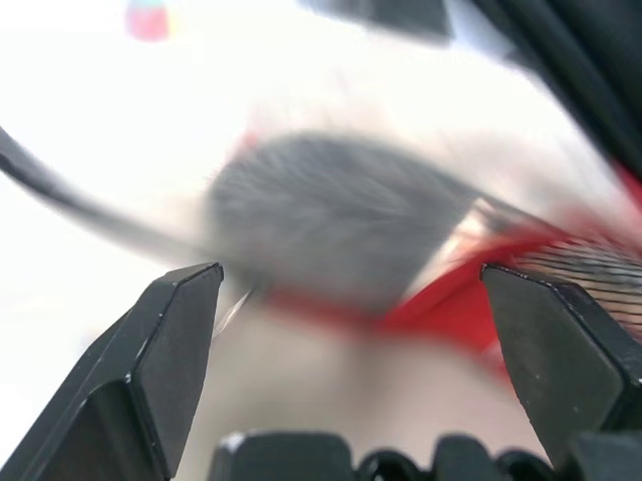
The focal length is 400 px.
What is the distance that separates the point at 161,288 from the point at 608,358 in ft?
0.256

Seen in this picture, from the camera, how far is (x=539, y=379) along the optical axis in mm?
77

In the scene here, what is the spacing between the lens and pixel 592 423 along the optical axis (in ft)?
0.209

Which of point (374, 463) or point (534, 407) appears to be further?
point (534, 407)

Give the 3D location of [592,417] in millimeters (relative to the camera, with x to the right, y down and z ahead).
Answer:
(44, 29, 64)

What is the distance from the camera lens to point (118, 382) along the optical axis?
0.057 metres

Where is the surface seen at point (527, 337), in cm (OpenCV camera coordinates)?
(4.3, 2.0, 8.2)

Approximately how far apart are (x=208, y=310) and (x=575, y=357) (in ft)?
0.245

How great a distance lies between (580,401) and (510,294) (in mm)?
29

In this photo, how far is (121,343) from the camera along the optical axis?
63 millimetres

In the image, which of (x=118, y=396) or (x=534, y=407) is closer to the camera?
(x=118, y=396)

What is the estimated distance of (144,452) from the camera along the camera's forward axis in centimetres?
6.3

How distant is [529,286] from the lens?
0.083m

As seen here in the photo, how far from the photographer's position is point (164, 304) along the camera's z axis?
7.0 cm

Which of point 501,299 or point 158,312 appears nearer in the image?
point 158,312

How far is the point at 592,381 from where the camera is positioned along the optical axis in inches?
2.50

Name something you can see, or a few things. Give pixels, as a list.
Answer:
- mesh lid (562,266)

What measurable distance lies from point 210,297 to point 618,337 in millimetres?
81
